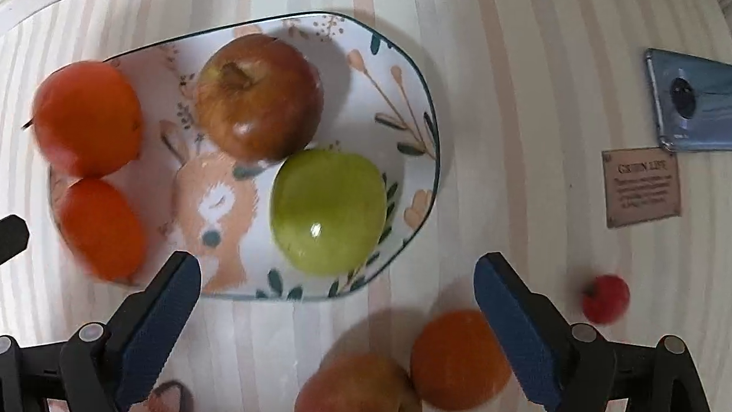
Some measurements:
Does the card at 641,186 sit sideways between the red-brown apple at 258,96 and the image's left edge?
no
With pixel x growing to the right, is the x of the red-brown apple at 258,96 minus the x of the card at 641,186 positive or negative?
negative
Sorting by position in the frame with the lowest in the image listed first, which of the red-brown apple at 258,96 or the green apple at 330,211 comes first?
the green apple
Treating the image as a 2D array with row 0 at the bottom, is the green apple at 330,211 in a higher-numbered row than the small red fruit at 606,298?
yes
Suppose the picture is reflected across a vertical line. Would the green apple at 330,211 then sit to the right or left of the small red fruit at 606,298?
right
